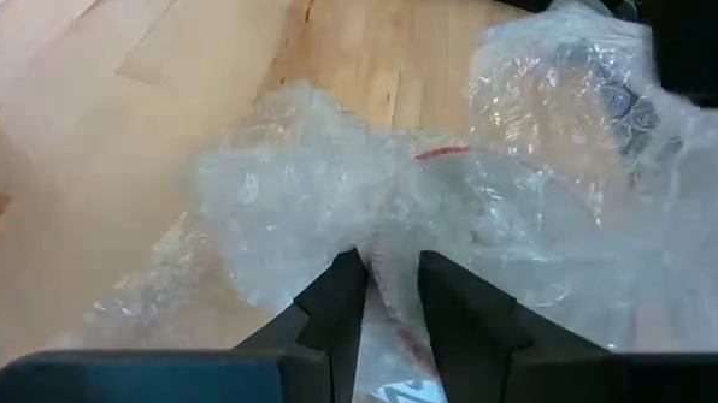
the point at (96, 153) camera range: 21.4 centimetres
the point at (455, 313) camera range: 7.9 centimetres
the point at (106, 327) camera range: 17.2 centimetres
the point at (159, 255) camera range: 19.3 centimetres
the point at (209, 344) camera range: 17.7 centimetres
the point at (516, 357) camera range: 5.7 centimetres
